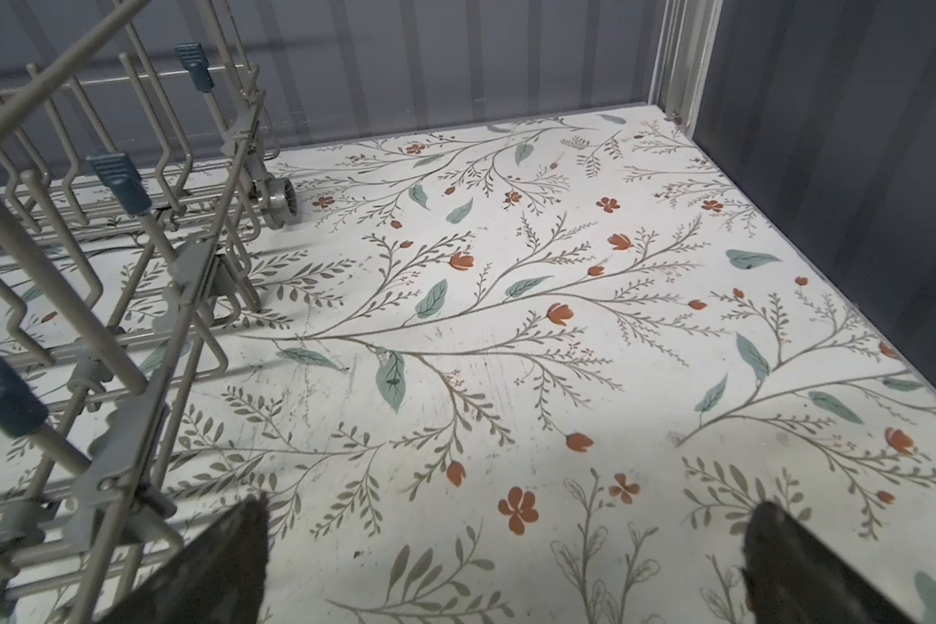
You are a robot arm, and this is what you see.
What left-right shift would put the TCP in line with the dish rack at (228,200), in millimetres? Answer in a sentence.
The horizontal offset in the image from the tool tip to the dish rack at (228,200) is 133 millimetres to the left.
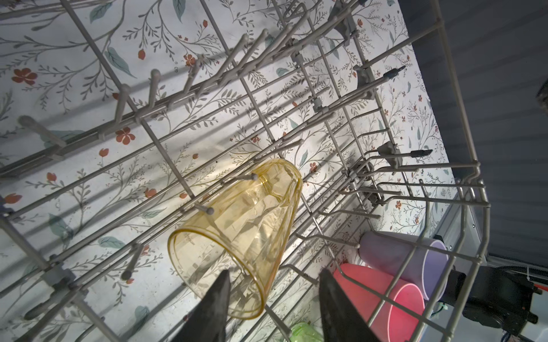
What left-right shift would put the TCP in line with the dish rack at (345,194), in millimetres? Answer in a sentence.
The horizontal offset in the image from the tool tip to the dish rack at (345,194) is 117 millimetres to the right.
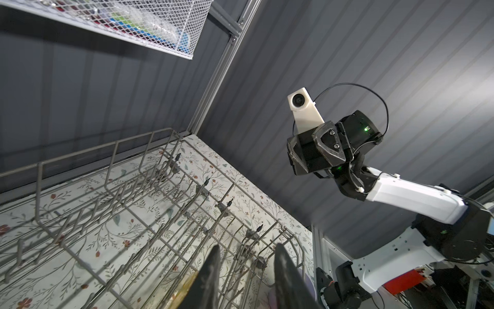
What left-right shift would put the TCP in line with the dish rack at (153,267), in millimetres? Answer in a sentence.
The horizontal offset in the image from the tool tip to the dish rack at (153,267) is 194 millimetres to the left.
